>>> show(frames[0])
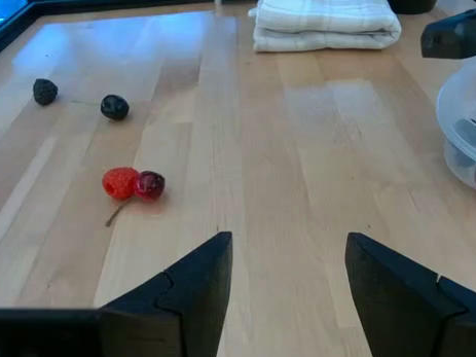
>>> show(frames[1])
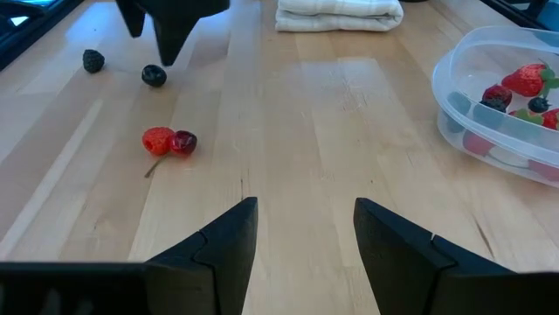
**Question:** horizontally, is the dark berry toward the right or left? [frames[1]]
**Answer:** left

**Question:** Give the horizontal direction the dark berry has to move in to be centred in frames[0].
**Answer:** right

